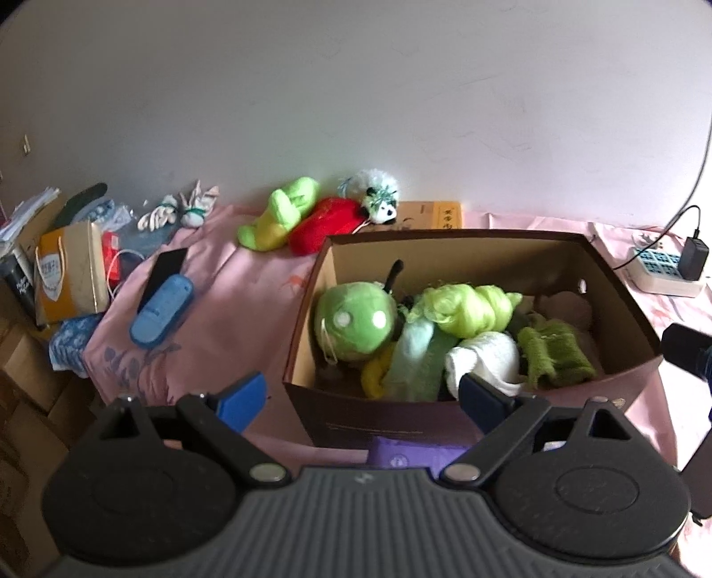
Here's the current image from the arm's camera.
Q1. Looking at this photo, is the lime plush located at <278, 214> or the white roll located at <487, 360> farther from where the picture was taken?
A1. the lime plush

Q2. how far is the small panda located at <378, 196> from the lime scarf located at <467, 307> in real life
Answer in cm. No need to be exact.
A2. 36 cm

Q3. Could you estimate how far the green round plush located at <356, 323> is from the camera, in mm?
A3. 287 mm

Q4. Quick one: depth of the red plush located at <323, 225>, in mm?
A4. 552 mm

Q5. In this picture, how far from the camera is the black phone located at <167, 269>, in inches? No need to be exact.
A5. 22 in

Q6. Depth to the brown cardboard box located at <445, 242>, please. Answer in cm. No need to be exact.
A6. 38 cm

